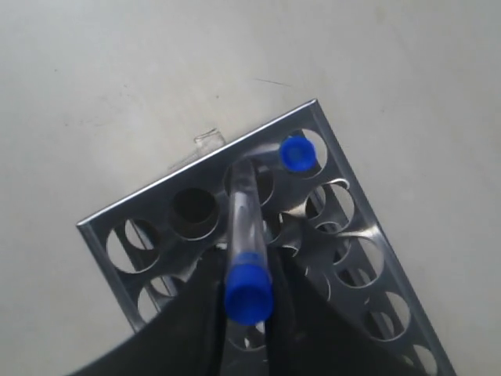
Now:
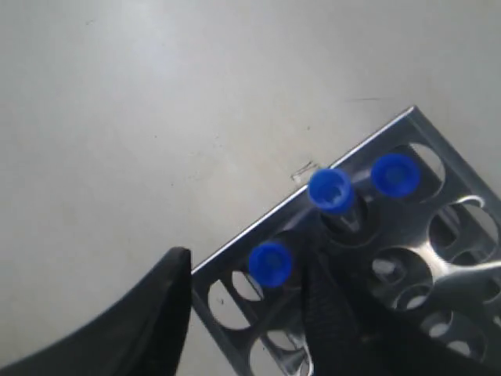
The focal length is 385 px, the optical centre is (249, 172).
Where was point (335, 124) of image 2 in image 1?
[241, 99]
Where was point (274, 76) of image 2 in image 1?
[192, 38]
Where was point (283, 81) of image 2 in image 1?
[201, 46]
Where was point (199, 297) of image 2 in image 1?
[97, 238]
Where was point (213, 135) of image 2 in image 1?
[120, 83]
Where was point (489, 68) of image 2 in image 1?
[371, 79]
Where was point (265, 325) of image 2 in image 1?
[158, 268]
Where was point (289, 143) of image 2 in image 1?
[196, 107]
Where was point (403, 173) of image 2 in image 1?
[301, 153]
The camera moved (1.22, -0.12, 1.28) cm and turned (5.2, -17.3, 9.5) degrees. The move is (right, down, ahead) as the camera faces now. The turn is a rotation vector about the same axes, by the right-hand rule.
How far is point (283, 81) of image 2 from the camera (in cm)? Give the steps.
Match in image 1: (201, 46)
Lens distortion: small
Without the rotation = (201, 46) rotated by (-5.2, 17.3, -9.5) degrees = (301, 83)
Parallax in x = 301 - 283 = 18 px
Pixels from centre = 301 - 249 = 52 px
Depth = (focal length * move right - pixels from centre * move ahead) / parallax = (385 * 1.22 - 52 * 1.28) / 18 = (469.7 - 66.56) / 18 = 403.14 / 18 = 22.4 cm
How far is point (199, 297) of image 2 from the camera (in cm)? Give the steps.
Match in image 1: (97, 238)
Lens distortion: small
Without the rotation = (97, 238) rotated by (-5.2, 17.3, -9.5) degrees = (233, 283)
Parallax in x = 233 - 199 = 34 px
Pixels from centre = 233 - 249 = -16 px
Depth = (focal length * move right - pixels from centre * move ahead) / parallax = (385 * 1.22 - (-16) * 1.28) / 34 = (469.7 - (-20.48)) / 34 = 490.18 / 34 = 14.4 cm
